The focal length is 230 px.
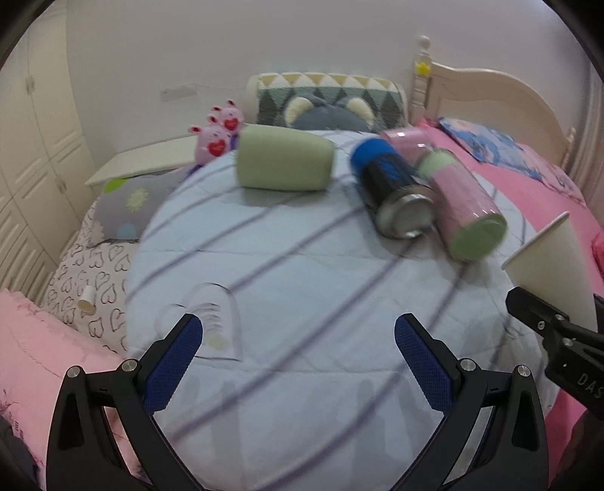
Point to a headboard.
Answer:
(491,91)

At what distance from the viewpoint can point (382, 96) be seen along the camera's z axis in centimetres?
82.8

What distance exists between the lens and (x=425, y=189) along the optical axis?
0.176m

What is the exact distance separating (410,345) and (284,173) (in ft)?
0.664

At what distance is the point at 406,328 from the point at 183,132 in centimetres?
147.3

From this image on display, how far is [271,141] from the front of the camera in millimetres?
225

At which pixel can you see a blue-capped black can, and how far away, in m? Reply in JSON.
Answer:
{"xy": [393, 193], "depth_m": 0.182}

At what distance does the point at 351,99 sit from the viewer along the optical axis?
0.794 m

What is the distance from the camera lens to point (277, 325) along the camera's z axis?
0.153 meters

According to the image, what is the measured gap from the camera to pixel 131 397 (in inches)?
1.79

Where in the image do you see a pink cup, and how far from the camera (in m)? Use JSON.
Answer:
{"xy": [408, 138], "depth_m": 0.283}

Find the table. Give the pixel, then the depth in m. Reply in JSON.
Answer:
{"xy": [302, 287], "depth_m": 0.174}

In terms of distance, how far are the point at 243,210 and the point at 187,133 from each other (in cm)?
126.0

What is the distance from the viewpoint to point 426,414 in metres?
0.101

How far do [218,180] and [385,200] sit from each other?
0.216 metres

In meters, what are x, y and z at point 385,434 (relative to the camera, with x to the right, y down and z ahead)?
(0.052, 0.109, 0.097)

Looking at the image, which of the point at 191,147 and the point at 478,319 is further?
the point at 191,147

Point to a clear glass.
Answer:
(211, 321)

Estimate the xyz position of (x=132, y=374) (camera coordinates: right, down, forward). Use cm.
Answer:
(-5.7, 4.3, 5.6)

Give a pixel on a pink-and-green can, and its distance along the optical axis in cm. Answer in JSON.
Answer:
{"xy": [464, 212], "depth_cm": 16.4}

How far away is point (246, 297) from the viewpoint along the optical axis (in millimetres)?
168

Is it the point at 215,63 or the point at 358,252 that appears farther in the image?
the point at 215,63

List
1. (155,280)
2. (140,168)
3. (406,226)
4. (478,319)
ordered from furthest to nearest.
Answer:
1. (140,168)
2. (406,226)
3. (155,280)
4. (478,319)
